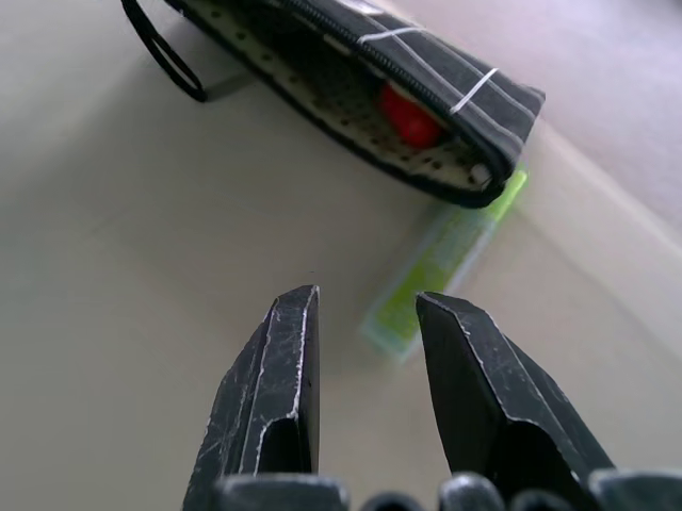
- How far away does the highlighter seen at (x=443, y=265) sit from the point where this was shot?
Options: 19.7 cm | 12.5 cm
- 19.7 cm
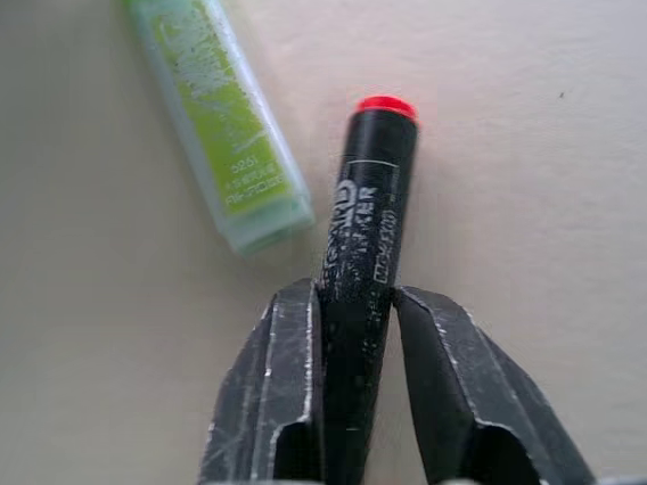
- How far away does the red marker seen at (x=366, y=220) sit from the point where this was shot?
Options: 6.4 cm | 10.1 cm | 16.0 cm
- 10.1 cm
